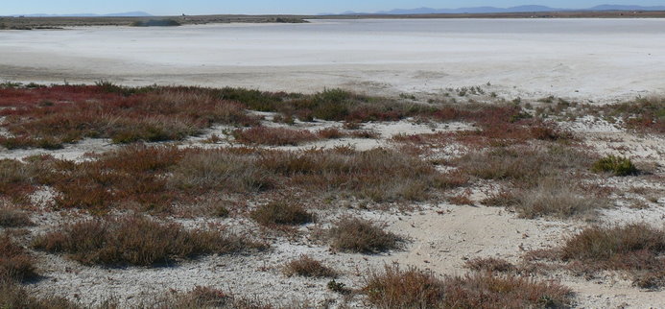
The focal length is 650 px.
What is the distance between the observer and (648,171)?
481 inches

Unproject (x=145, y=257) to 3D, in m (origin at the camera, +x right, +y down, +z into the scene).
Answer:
(-2.00, 1.10, 6.99)

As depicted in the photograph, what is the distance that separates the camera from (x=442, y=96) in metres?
26.2

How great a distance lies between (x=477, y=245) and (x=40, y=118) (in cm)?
1279

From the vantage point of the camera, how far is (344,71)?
1395 inches

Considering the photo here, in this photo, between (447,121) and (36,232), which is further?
(447,121)

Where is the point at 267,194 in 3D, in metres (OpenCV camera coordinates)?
(-1.01, 0.62, 10.13)

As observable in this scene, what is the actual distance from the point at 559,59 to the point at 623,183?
101 feet

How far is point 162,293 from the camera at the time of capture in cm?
620

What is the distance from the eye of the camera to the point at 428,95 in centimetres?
2656

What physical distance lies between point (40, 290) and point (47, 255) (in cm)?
99

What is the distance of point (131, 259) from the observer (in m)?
6.93

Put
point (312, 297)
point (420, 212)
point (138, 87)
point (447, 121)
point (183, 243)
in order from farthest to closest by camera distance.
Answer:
point (138, 87) → point (447, 121) → point (420, 212) → point (183, 243) → point (312, 297)

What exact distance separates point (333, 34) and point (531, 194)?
6894 centimetres

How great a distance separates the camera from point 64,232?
746 centimetres

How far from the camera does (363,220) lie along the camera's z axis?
8570mm

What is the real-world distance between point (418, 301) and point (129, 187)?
5701mm

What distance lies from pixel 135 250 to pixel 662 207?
7471 mm

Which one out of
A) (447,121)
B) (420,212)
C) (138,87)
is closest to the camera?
(420,212)

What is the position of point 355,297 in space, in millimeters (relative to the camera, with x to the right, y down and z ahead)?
(217, 1351, 6164)

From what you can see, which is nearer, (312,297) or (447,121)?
(312,297)

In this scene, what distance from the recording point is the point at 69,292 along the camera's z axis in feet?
20.3

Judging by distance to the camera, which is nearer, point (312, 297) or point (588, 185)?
point (312, 297)
